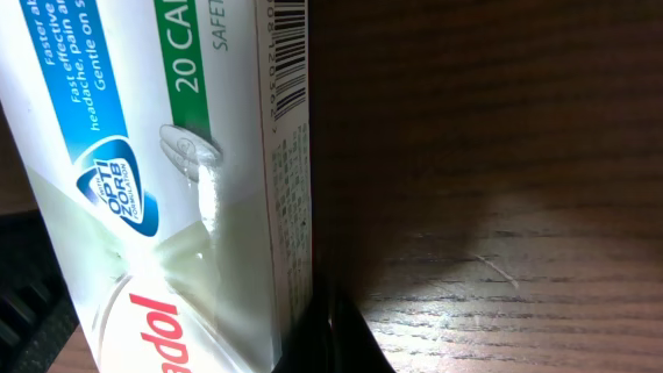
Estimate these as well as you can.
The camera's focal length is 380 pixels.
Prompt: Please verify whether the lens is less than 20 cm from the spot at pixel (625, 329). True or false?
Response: true

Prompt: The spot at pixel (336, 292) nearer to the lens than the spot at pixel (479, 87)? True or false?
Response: false

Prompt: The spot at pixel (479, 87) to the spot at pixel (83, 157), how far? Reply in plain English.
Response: Around 6.9 cm, point to point.

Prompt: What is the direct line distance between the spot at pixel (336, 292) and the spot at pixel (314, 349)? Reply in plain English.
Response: Around 2.6 cm, point to point.

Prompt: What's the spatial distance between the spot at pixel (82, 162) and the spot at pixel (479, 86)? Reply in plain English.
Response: Looks like 7.0 cm.

